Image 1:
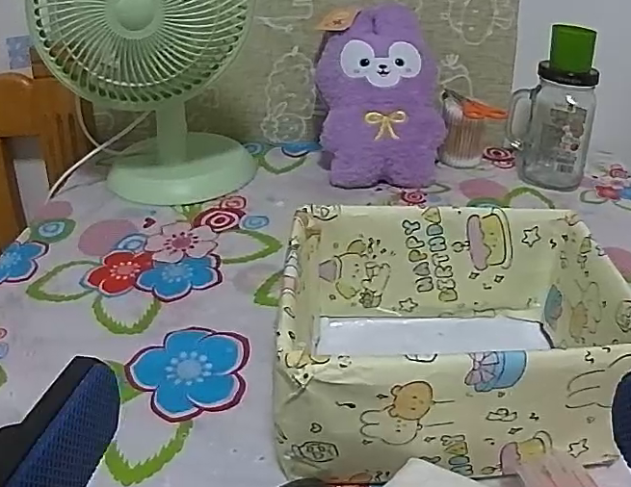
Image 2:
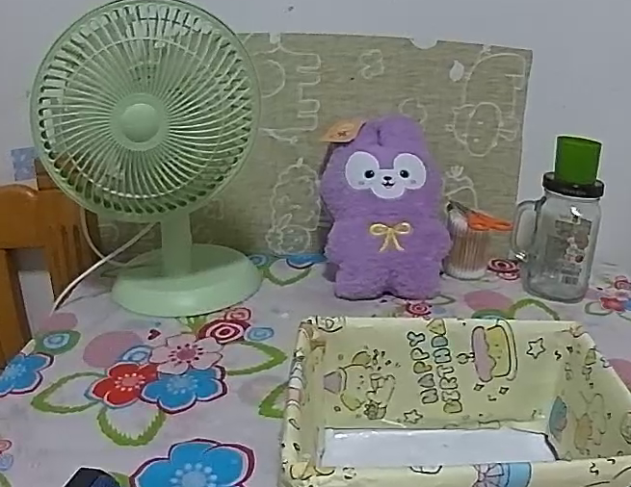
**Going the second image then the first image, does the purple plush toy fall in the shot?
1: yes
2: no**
2

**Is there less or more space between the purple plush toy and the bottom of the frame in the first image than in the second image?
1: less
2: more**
2

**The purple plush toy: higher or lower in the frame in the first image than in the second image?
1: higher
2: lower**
1

